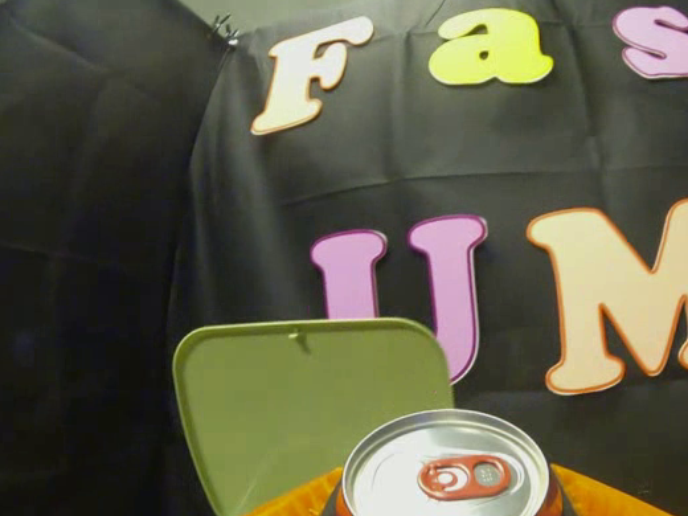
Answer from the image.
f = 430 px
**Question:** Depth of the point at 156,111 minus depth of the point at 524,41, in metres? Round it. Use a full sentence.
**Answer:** The depth of the point at 156,111 minus the depth of the point at 524,41 comes out to 0.12 m.

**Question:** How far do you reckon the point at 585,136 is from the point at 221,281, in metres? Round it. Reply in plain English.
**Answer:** Straight-line distance, the point at 585,136 to the point at 221,281: 0.72 m.

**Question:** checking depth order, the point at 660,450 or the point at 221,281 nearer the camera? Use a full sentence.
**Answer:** Weighing the point at 660,450 against the point at 221,281 for camera distance, the nearer is the point at 660,450.

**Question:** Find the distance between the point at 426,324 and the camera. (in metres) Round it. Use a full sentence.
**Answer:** The point at 426,324 sits 0.62 m from the camera.

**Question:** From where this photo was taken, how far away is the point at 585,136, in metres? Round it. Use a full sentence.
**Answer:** From the viewpoint of this photo, the point at 585,136 is 0.57 m away.

